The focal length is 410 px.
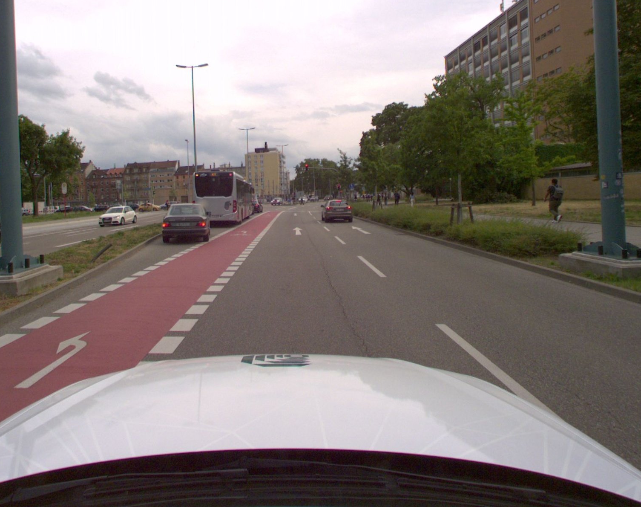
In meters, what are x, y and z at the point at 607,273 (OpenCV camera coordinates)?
(4.74, 0.28, 7.71)

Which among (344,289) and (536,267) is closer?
(344,289)

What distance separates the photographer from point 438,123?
14161mm

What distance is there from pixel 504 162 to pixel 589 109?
13.9 meters

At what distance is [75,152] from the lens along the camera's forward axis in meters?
42.4

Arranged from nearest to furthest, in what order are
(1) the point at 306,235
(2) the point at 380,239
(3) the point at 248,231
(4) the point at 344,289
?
(4) the point at 344,289, (2) the point at 380,239, (1) the point at 306,235, (3) the point at 248,231

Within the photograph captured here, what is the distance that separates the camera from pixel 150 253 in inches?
458

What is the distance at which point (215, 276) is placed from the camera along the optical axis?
27.1 ft

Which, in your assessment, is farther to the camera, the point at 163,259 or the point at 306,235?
the point at 306,235

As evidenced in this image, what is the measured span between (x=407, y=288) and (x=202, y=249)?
7.49m

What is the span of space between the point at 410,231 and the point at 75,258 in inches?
490

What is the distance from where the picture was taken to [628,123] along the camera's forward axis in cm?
2464

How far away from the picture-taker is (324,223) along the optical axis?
84.0 ft

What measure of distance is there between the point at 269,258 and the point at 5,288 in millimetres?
5921

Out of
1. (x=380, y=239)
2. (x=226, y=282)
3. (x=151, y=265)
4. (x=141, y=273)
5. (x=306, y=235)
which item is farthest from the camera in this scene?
(x=306, y=235)

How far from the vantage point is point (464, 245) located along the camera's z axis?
40.2ft

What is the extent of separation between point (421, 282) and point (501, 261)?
3292mm

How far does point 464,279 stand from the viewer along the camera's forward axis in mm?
8086

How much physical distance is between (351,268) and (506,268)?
3105 millimetres

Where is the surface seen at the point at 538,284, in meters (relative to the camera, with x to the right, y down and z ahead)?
(3.55, 0.46, 7.53)

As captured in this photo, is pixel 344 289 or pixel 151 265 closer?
pixel 344 289

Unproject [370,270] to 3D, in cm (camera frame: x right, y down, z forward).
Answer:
(97, 32, 888)

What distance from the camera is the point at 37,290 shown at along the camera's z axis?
6442mm
